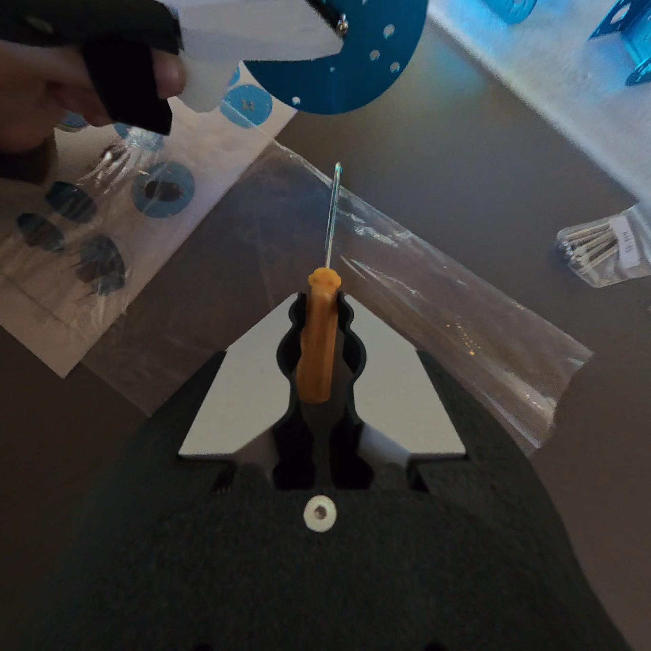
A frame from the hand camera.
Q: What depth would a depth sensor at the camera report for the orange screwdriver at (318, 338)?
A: I'd say 5.4in.
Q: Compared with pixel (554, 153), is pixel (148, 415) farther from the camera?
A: No.
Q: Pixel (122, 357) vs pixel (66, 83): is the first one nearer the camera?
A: No.
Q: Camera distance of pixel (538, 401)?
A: 5.8in or so.
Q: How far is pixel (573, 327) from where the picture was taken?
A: Roughly 6.1in from the viewpoint.
